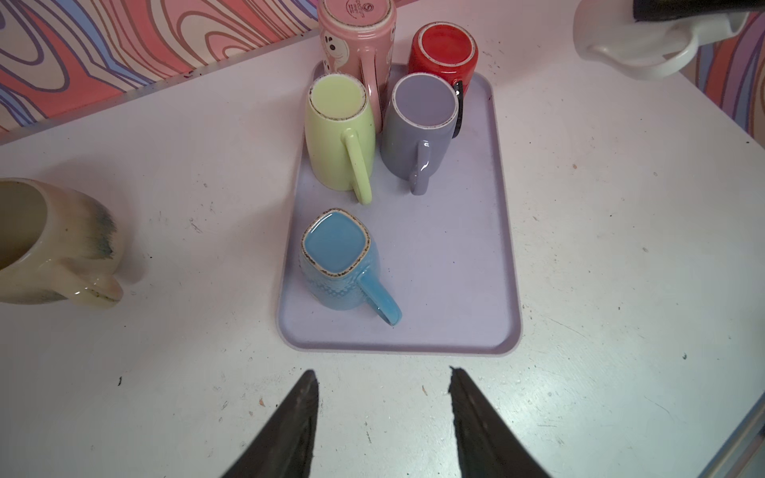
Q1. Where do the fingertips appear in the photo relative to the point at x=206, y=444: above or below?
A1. Above

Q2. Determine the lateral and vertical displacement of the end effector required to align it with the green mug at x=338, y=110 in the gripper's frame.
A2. Left by 4.1 cm, then up by 7.3 cm

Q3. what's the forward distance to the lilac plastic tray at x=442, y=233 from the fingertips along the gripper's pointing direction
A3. Approx. 23.8 cm

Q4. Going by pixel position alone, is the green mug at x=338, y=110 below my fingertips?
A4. No

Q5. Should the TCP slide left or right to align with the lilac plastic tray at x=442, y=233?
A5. Right

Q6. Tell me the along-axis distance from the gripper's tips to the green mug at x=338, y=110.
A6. Approx. 21.6 cm

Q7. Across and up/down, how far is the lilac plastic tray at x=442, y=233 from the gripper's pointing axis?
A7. Right by 7.6 cm, then down by 6.0 cm

